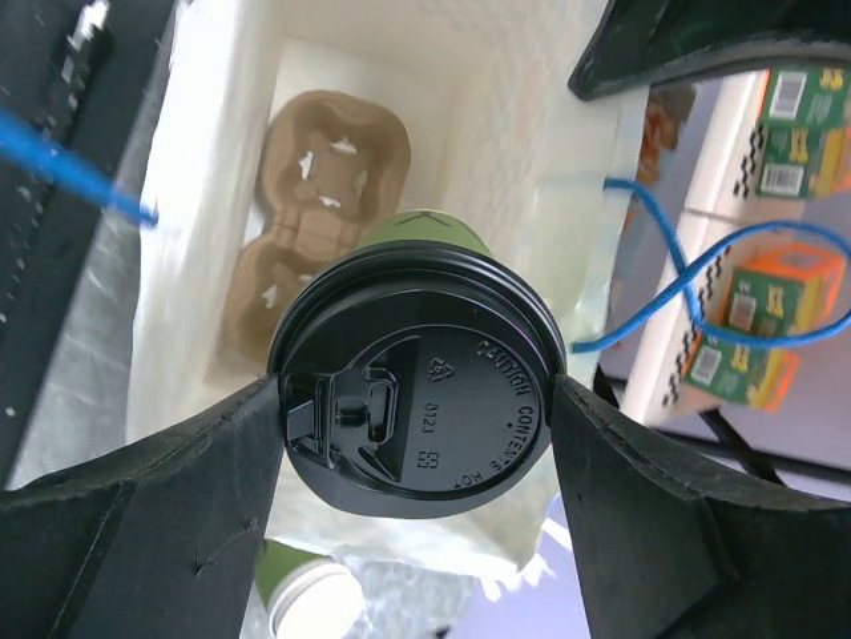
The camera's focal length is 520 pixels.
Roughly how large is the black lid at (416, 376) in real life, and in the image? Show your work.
Actual size ≈ 8.0 cm
Opposite edges: (416, 241), (416, 517)
Apparent size = 517 - 241 = 276 px
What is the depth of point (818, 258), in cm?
57.6
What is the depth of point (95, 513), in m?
0.065
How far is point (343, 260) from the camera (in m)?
0.139
